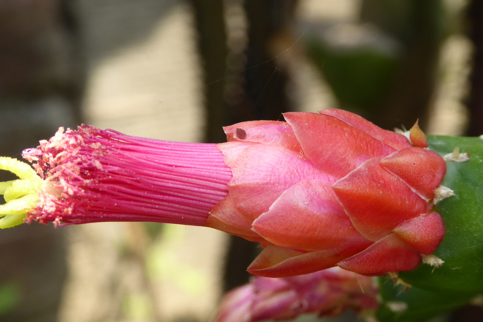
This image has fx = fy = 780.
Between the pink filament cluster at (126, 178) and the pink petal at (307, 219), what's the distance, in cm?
~1.8cm
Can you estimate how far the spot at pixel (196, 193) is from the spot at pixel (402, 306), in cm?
~2.7cm
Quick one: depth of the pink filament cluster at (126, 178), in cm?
~7.3cm
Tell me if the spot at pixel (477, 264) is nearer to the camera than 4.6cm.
no
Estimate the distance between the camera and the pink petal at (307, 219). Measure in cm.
~6.9cm
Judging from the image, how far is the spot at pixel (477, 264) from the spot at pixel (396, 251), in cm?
~0.8cm
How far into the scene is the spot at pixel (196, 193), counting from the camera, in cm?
~7.3cm
